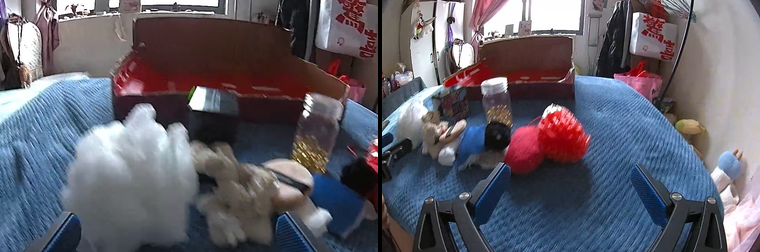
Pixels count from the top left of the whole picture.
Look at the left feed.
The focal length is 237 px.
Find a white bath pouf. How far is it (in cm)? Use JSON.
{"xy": [135, 191], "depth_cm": 12.8}
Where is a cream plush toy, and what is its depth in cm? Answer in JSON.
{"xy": [239, 206], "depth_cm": 15.3}
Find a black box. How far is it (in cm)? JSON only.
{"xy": [212, 113], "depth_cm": 18.6}
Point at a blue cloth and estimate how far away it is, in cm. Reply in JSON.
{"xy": [338, 210], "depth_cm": 14.8}
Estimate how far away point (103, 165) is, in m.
0.13
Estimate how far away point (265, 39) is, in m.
0.50
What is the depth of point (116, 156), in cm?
13.4
